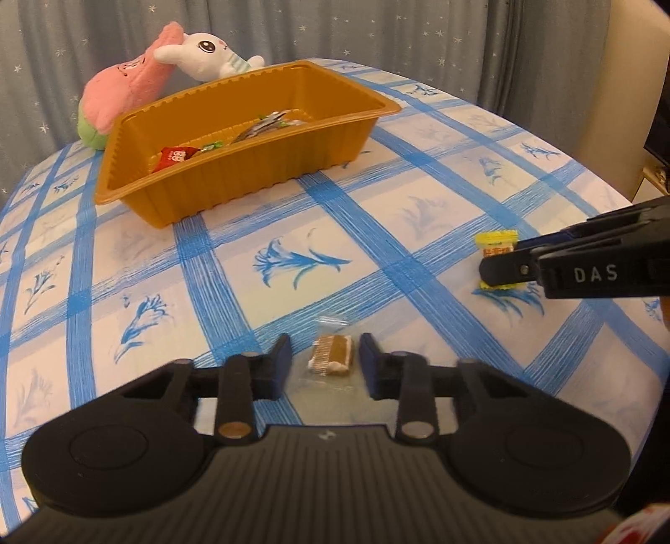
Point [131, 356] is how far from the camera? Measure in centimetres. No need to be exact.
17 centimetres or so.
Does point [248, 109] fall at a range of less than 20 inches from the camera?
yes
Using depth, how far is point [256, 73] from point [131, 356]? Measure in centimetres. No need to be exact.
Roughly 35 centimetres in a straight line.
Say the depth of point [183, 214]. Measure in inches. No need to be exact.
Roughly 10 inches from the viewpoint.
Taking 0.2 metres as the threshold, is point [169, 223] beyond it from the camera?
yes
